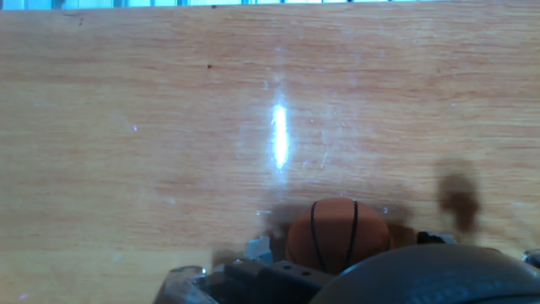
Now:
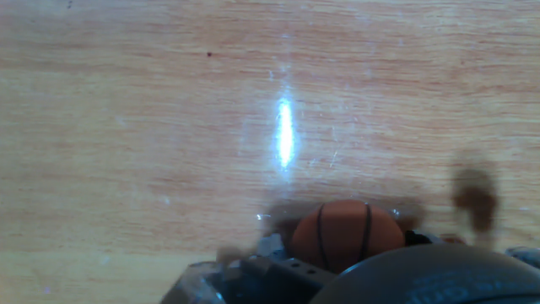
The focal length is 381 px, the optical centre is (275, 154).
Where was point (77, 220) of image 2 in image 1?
[90, 220]
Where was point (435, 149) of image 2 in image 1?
[416, 150]
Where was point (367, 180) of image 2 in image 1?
[355, 179]
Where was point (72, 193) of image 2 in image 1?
[86, 196]
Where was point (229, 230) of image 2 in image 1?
[230, 226]
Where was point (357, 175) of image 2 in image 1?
[345, 174]
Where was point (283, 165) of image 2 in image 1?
[279, 166]
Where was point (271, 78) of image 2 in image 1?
[266, 87]
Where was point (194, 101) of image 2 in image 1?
[196, 110]
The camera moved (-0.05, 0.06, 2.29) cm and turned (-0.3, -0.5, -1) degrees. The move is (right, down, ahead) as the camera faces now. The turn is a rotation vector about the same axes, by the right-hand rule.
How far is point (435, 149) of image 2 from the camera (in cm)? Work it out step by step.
In image 1: (416, 150)
Lens distortion: small
Without the rotation = (416, 150) rotated by (0.3, 0.5, 1) degrees = (420, 150)
Parallax in x = 420 - 435 = -15 px
Pixels from centre = 420 - 275 = 145 px
Depth = (focal length * move right - pixels from centre * move ahead) / parallax = (381 * (-0.05) - 145 * 2.29) / (-15) = (-19.05 - 332.05) / (-15) = -351.1 / (-15) = 23.4 cm
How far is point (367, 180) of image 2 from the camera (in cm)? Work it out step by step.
In image 1: (355, 179)
Lens distortion: small
Without the rotation = (355, 179) rotated by (0.3, 0.5, 1) degrees = (358, 178)
Parallax in x = 358 - 367 = -9 px, too small to triangulate
Depth by eye ≈ 23.1 cm
